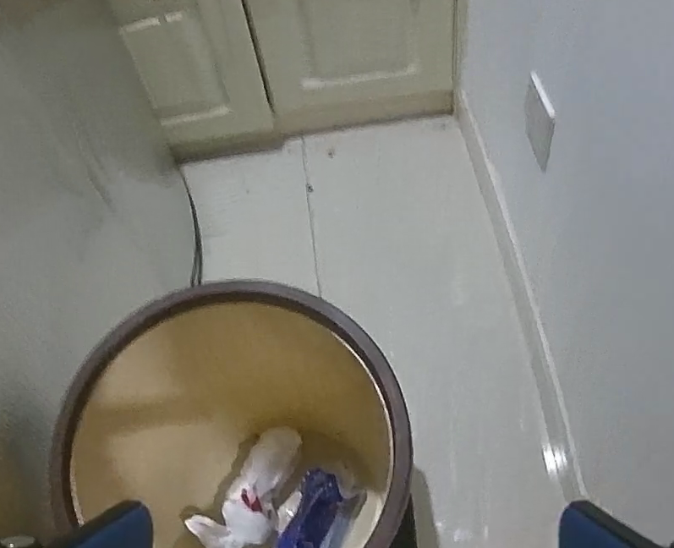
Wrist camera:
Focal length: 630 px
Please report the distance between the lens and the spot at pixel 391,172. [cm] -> Approx. 116.5 cm.
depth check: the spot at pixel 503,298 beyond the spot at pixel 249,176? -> Nope.
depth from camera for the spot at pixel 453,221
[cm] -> Approx. 109.0 cm.
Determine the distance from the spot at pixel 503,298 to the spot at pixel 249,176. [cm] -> Approx. 53.3 cm.
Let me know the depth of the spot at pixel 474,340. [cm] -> Approx. 96.2 cm.
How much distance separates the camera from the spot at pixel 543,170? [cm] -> Approx. 77.4 cm.
